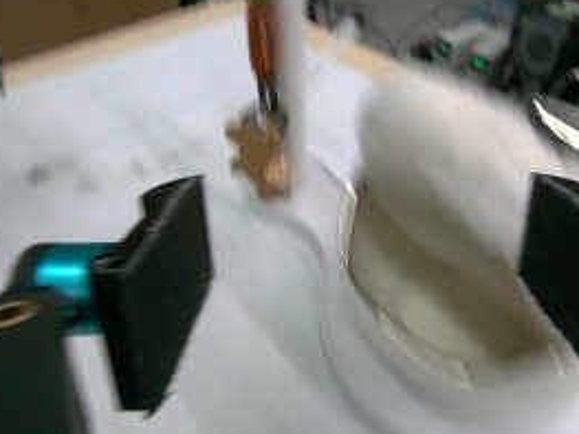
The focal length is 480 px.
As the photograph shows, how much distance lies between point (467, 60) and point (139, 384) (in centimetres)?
170.3

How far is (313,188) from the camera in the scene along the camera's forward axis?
12.67 inches

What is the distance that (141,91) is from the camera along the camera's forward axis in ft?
1.501

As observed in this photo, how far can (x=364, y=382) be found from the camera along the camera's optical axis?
0.219 m

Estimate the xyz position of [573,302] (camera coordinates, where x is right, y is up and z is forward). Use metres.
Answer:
(0.058, -0.018, 0.093)

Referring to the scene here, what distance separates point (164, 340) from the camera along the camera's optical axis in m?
0.089

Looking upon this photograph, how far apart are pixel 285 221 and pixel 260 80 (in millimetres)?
88

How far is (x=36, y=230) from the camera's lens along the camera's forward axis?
32.5 cm

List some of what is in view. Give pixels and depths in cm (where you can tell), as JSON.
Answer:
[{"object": "tan charm", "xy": [263, 157], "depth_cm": 28.9}, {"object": "round white bowl", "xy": [445, 309]}, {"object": "upright post", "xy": [291, 69], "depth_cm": 26.0}, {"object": "white cloth", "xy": [423, 157]}]

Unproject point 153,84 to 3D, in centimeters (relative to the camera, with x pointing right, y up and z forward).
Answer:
(-12.8, 12.4, 46.6)

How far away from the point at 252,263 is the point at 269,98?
98 millimetres

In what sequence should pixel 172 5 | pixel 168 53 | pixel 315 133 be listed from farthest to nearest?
pixel 172 5, pixel 168 53, pixel 315 133

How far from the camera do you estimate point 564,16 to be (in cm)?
125.4

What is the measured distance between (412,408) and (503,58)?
4.910 ft

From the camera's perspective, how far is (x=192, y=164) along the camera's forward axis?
0.371 m

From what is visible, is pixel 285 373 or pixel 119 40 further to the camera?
pixel 119 40

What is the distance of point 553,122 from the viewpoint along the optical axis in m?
0.193

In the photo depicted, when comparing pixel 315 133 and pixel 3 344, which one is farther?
pixel 315 133
